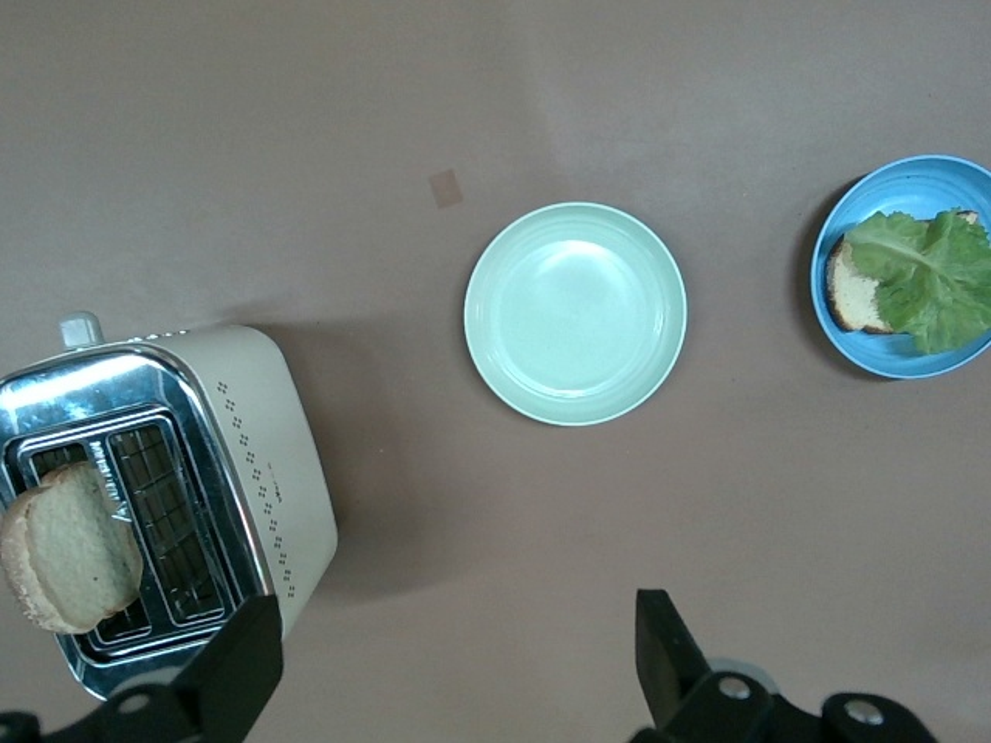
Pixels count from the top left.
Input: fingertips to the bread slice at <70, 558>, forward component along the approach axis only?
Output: ~203mm.
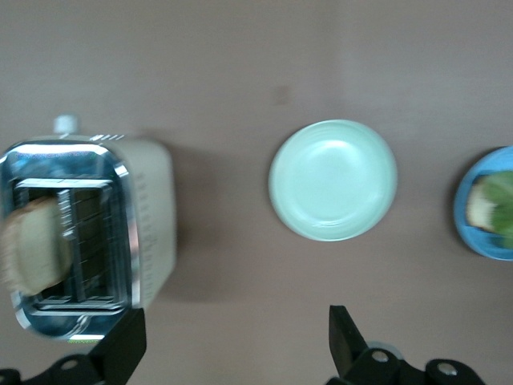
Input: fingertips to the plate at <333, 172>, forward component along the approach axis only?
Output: ~361mm.
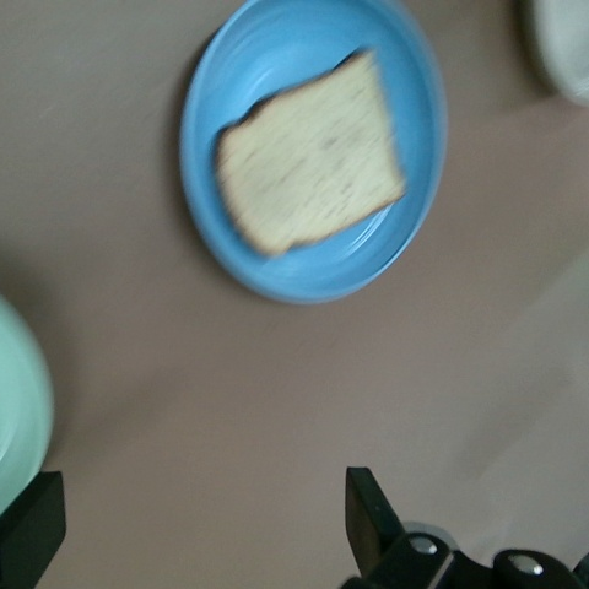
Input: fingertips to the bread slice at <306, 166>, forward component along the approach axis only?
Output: ~150mm.
